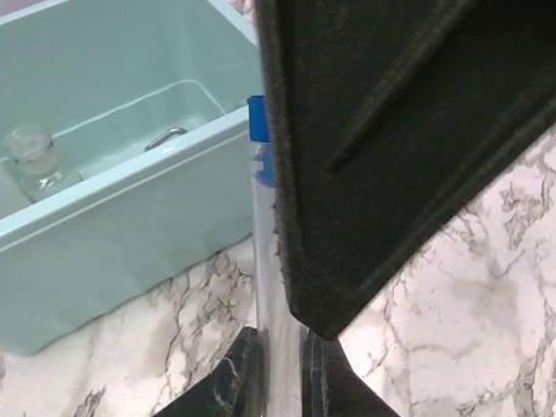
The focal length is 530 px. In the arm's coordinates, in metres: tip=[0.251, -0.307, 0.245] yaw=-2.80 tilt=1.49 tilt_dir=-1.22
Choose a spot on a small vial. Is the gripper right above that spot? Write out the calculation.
Small vial: pixel (27, 140)
Spot straight below the gripper: (290, 340)
Offset right in the image ≈ -0.221 m
Offset up in the image ≈ 0.244 m
Image right, in the arm's axes = (cos(yaw), sin(yaw)) = (cos(-2.80), sin(-2.80)) = (-0.942, -0.335)
Image up, in the arm's axes = (-sin(yaw), cos(yaw)) = (0.335, -0.942)
Move = offset right × image right + offset up × image up = -0.221 × (-0.942, -0.335) + 0.244 × (0.335, -0.942) = (0.290, -0.156) m
New position = tip + move = (0.251, -0.307) + (0.290, -0.156) = (0.541, -0.463) m
Length of the move = √(0.290² + (-0.156)²) = 0.329 m
Lined up (within 0.02 m)? 0.329 ≥ 0.02, so no
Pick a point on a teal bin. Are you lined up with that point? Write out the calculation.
Teal bin: pixel (120, 63)
Spot straight below the gripper: (290, 340)
Offset right in the image ≈ -0.172 m
Offset up in the image ≈ 0.348 m
Image right, in the arm's axes = (cos(yaw), sin(yaw)) = (cos(-2.80), sin(-2.80)) = (-0.942, -0.335)
Image up, in the arm's axes = (-sin(yaw), cos(yaw)) = (0.335, -0.942)
Move = offset right × image right + offset up × image up = -0.172 × (-0.942, -0.335) + 0.348 × (0.335, -0.942) = (0.279, -0.270) m
New position = tip + move = (0.251, -0.307) + (0.279, -0.270) = (0.530, -0.577) m
Length of the move = √(0.279² + (-0.270)²) = 0.388 m
Lined up (within 0.02 m)? 0.388 ≥ 0.02, so no
